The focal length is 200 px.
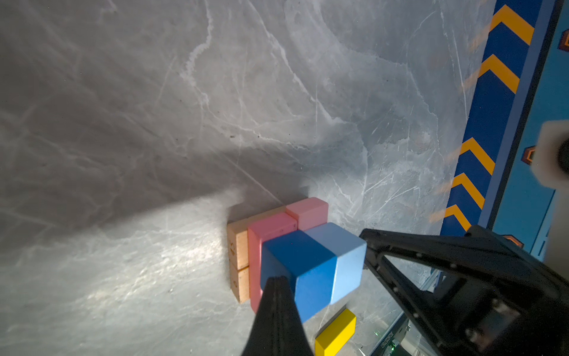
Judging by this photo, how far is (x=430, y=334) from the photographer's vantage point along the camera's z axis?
116 mm

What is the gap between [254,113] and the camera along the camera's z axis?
12.5cm

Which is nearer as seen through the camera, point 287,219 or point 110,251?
point 110,251

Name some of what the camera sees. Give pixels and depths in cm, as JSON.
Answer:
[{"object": "dark-blue cube", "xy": [298, 258], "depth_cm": 10.3}]

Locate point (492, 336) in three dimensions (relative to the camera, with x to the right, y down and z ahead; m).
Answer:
(0.110, 0.077, 0.101)

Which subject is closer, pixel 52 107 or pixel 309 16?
pixel 52 107

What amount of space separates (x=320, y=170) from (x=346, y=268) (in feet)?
0.263

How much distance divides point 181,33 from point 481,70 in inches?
24.97

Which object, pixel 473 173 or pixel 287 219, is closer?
pixel 287 219

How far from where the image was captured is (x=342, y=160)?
0.189 meters

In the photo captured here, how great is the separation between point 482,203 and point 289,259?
2.068 ft

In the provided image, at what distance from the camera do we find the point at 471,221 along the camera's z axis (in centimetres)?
51.2

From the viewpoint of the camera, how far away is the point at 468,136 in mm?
485

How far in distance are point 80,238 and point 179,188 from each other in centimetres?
4.5

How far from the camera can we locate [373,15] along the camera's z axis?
0.561ft

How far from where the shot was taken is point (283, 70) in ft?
0.429

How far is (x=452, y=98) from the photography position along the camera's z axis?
330 millimetres

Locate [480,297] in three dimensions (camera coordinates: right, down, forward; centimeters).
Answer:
(10.8, 6.1, 10.6)
